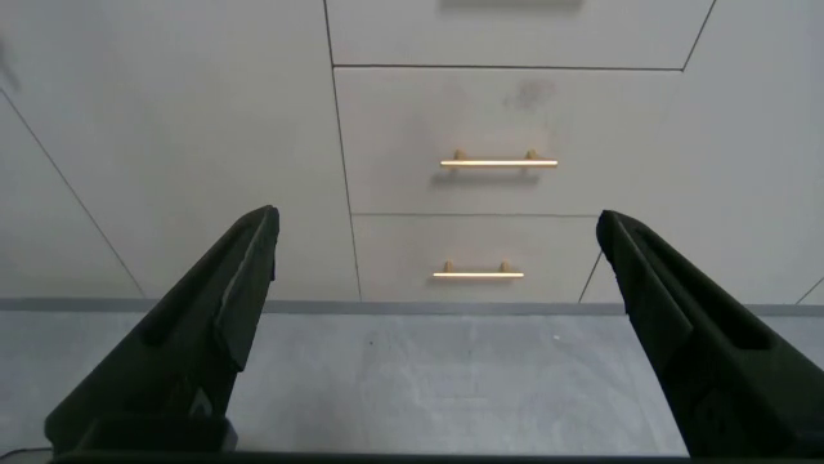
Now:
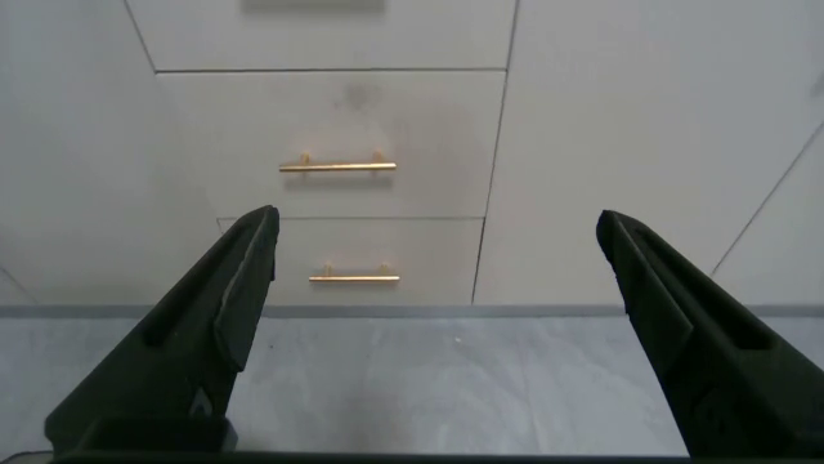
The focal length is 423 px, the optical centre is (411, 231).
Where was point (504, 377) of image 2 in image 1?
[608, 375]
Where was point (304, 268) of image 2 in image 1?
[425, 265]
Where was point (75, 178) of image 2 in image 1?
[220, 169]
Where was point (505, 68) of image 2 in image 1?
[681, 69]
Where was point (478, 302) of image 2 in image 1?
[585, 300]
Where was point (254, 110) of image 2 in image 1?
[423, 104]
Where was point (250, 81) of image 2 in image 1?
[429, 76]
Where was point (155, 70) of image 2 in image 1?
[333, 64]
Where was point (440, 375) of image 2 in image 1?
[547, 373]
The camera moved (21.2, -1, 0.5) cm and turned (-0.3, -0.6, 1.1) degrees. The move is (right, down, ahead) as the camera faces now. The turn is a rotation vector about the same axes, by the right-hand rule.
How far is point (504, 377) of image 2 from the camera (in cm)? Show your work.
Match in image 1: (608, 375)
Lens distortion: small
With the camera's turn undone = (608, 375) rotated by (0.3, 0.6, -1.1) degrees = (616, 369)
Disparity in x = 616 − 504 = 112 px
Pixels from centre = 616 − 411 = 205 px
Depth = (focal length × move right − pixels from centre × move ahead) ÷ disparity = (423 × 21.2 − 205 × 0.5) ÷ 112 = (8967.6 − 102.5) ÷ 112 = 8865.1 ÷ 112 = 79.2 cm
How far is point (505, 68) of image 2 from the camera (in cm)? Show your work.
Match in image 1: (681, 69)
Lens distortion: small
With the camera's turn undone = (681, 69) rotated by (0.3, 0.6, -1.1) degrees = (685, 60)
Disparity in x = 685 − 505 = 180 px
Pixels from centre = 685 − 411 = 274 px
Depth = (focal length × move right − pixels from centre × move ahead) ÷ disparity = (423 × 21.2 − 274 × 0.5) ÷ 180 = (8967.6 − 137) ÷ 180 = 8830.6 ÷ 180 = 49.1 cm
